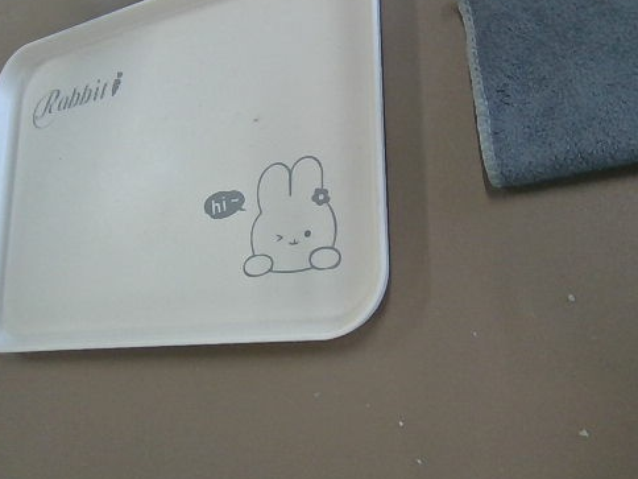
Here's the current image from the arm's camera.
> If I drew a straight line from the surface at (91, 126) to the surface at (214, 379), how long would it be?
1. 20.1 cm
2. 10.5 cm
1
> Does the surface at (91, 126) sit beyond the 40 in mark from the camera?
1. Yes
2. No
2
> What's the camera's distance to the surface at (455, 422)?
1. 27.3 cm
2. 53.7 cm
1
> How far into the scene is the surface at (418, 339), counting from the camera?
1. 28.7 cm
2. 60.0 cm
1
